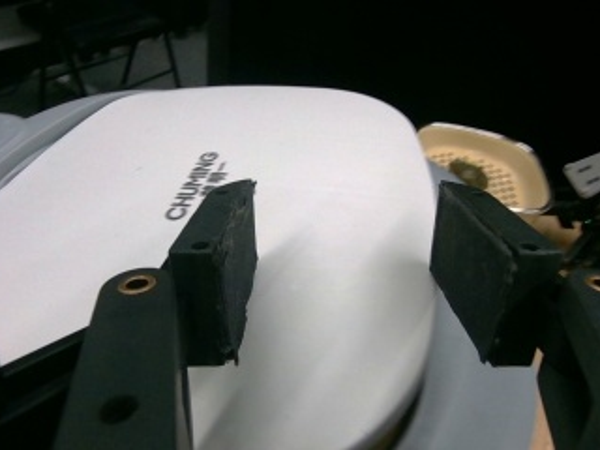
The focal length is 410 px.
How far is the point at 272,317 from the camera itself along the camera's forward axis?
0.113 meters

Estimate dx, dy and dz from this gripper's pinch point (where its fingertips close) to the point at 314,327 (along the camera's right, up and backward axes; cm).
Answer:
(-0.5, -3.2, -0.2)

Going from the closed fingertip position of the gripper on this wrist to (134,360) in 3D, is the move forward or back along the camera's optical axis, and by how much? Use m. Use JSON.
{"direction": "back", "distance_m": 0.051}

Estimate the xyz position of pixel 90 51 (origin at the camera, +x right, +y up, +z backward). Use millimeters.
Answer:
(-803, 668, -1590)

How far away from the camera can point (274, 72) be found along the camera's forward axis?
4.718 ft

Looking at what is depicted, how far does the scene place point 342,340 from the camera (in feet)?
0.347

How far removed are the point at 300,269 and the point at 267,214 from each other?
34 mm

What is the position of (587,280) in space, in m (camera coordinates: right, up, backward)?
(0.052, -0.010, -0.070)

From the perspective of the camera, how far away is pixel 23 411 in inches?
2.44

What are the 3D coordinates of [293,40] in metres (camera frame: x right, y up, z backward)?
(-0.020, 0.598, -1.316)

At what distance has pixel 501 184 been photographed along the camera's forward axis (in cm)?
43.2

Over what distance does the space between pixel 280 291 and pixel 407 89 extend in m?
1.101

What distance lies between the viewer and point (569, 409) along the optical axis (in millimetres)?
67

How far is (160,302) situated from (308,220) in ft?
0.285

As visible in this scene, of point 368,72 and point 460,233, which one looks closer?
point 460,233

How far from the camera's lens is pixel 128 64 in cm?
206.7

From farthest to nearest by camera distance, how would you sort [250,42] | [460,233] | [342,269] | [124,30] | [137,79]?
[137,79] > [124,30] > [250,42] > [342,269] > [460,233]

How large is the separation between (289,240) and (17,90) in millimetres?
2304

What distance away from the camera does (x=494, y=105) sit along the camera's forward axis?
95.7 cm

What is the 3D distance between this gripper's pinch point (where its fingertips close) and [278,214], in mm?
50

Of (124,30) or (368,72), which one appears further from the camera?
(124,30)

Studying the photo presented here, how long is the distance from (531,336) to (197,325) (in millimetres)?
67

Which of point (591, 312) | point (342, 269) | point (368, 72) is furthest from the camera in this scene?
point (368, 72)

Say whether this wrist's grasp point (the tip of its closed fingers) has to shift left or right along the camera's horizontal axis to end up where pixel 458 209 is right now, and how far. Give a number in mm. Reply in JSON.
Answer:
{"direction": "right", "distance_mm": 29}

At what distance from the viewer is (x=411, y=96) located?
1.104 m

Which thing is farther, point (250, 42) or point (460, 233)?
point (250, 42)

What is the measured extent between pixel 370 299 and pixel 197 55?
2361mm
